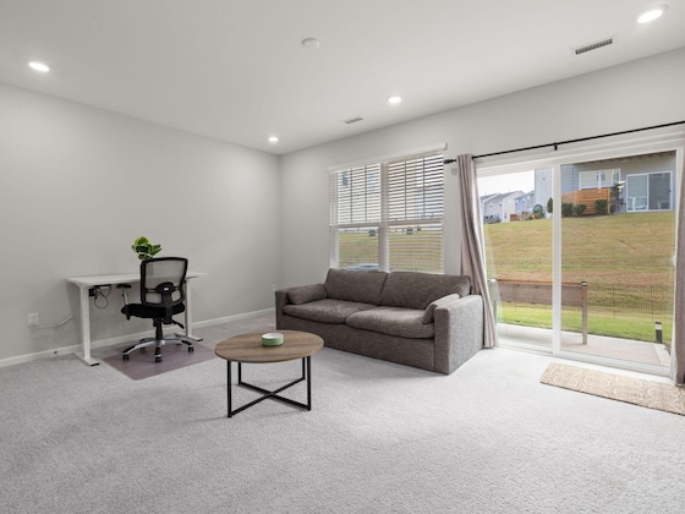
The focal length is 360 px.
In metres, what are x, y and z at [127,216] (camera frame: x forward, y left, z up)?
(4.32, 2.63, 0.50)

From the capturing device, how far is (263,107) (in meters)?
4.04

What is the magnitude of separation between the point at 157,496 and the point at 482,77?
3.98 meters

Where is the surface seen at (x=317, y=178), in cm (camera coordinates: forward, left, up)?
(560, 40, 124)

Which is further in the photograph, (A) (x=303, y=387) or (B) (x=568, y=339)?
(B) (x=568, y=339)

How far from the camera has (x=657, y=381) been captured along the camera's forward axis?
2.96 metres

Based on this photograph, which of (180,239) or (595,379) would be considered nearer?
(595,379)

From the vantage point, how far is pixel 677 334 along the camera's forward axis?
2.89 metres

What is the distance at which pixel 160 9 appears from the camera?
2353 millimetres

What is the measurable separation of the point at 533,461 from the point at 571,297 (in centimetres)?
223

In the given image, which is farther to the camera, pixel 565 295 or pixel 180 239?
pixel 180 239

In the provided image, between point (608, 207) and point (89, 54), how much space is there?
477 centimetres

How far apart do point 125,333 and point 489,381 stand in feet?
13.6

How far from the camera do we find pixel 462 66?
318 centimetres

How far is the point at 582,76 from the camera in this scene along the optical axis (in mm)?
3358

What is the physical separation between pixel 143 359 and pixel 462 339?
324 cm

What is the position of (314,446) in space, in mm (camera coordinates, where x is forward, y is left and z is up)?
(2072, 162, -1102)

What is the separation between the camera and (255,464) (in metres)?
1.90

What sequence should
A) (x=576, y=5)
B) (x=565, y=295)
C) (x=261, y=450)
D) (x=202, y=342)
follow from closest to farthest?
1. (x=261, y=450)
2. (x=576, y=5)
3. (x=565, y=295)
4. (x=202, y=342)

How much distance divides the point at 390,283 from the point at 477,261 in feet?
3.37

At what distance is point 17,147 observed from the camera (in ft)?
11.5

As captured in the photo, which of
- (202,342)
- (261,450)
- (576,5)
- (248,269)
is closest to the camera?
(261,450)

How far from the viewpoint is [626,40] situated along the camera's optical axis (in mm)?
2809
